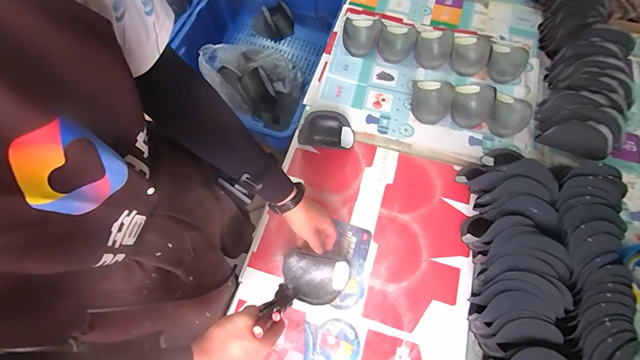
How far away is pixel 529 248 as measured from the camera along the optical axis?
579 millimetres

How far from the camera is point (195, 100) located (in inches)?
17.42

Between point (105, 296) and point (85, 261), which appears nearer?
point (85, 261)

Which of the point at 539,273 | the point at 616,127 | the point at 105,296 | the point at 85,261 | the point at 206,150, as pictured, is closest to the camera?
the point at 85,261

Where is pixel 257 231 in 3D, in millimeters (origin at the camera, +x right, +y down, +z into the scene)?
(-139, 115, 677)

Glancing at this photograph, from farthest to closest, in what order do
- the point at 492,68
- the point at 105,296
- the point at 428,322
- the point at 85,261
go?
1. the point at 492,68
2. the point at 428,322
3. the point at 105,296
4. the point at 85,261

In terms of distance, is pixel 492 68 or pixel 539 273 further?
pixel 492 68

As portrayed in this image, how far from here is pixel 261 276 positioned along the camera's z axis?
2.115 ft

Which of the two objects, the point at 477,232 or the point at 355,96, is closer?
the point at 477,232

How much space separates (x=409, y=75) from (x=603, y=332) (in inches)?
27.13

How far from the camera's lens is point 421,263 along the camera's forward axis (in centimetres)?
65.9

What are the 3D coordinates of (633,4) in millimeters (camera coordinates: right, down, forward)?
(1289, -720, 1250)

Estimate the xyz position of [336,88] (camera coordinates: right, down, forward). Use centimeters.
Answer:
(4.6, -24.8, 82.9)

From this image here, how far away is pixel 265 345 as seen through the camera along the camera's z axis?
1.333 feet

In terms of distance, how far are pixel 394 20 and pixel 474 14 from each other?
0.275 metres

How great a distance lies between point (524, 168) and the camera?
631 mm

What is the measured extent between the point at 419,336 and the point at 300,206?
0.362 metres

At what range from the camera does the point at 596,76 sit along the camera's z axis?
0.748 meters

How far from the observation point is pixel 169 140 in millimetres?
437

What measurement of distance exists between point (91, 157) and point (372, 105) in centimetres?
68.5

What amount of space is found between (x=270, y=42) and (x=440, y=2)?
0.597 m

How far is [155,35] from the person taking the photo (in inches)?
13.10

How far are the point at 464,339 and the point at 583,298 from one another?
225 mm
